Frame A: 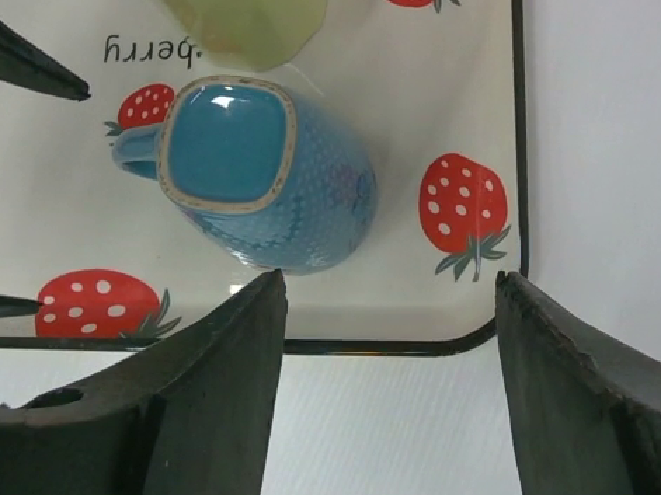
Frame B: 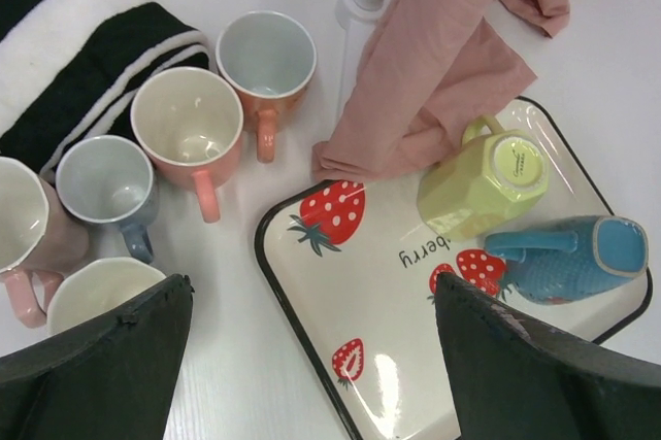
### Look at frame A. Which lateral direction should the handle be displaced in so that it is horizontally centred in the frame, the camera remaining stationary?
Right.

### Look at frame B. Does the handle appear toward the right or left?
Left.

